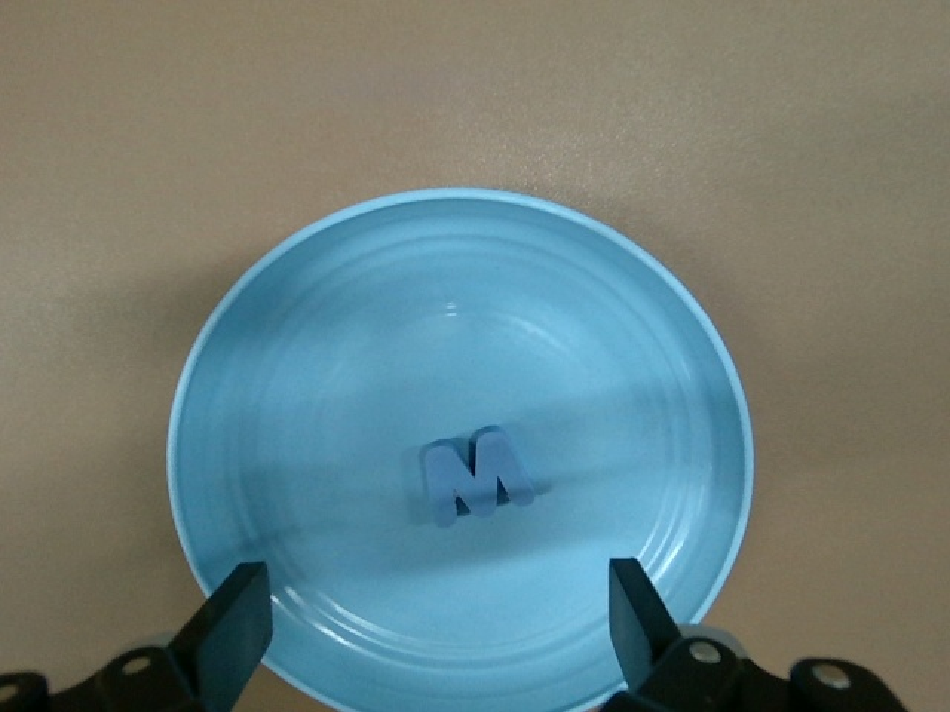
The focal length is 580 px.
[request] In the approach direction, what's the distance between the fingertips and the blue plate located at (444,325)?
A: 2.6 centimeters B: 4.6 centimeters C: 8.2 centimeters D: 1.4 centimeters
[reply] B
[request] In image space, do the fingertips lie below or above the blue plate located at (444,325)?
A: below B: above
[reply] A
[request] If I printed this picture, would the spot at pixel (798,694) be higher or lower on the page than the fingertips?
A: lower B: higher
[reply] A
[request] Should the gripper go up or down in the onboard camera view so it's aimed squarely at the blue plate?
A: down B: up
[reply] B
